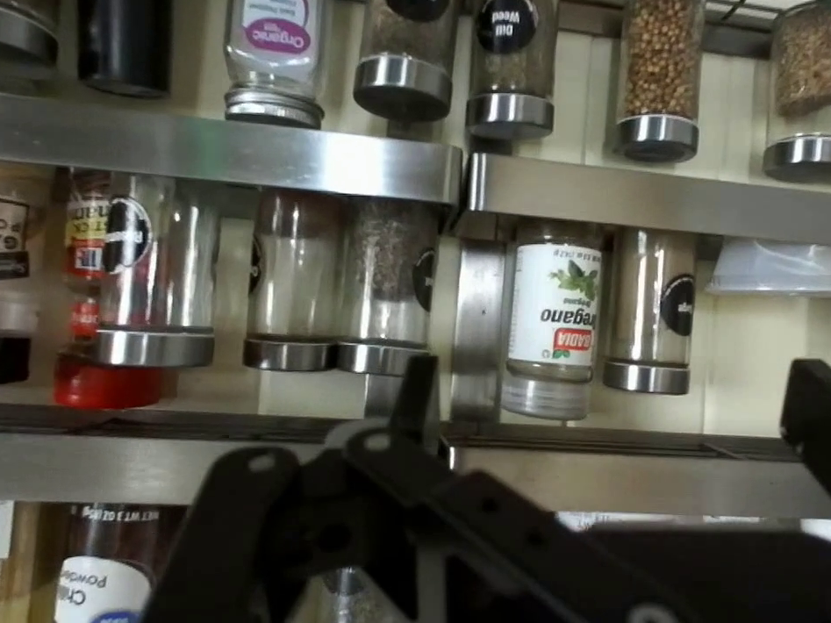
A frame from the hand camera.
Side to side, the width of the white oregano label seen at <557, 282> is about 1.7 in.
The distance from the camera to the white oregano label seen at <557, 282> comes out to 12.2 in.
